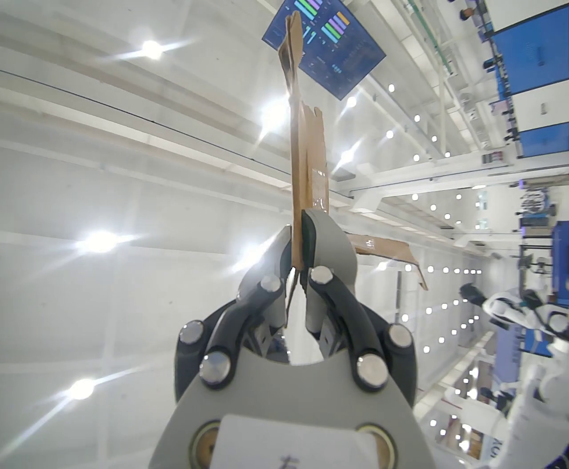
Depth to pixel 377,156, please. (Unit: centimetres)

595.0 cm.

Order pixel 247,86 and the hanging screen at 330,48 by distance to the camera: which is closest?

The hanging screen at 330,48.

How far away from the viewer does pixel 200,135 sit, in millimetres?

3881 mm.

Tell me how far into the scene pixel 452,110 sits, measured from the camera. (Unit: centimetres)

570.4 cm.

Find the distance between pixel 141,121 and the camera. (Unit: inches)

129.6 in.

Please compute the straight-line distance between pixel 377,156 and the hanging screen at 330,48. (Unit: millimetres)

3593 mm.

